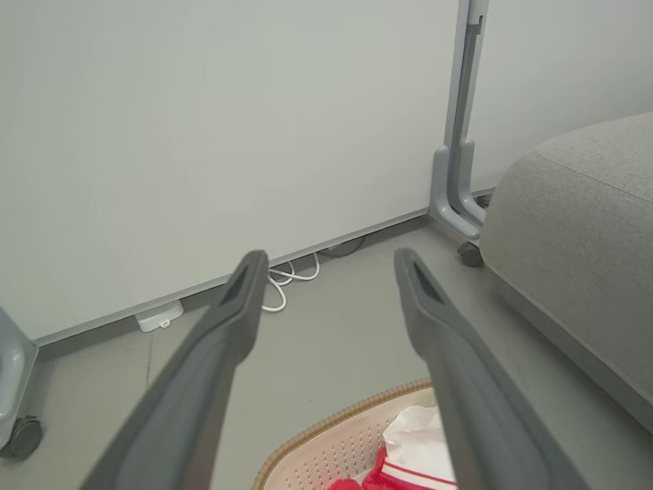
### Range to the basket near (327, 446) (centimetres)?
40.8 cm

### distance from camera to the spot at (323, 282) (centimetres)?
80.2 cm

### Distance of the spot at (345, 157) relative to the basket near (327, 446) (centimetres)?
51.7 cm

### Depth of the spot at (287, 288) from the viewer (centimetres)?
80.1 cm

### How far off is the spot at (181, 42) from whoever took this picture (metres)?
0.486 m

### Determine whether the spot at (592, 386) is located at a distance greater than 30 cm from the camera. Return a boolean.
true

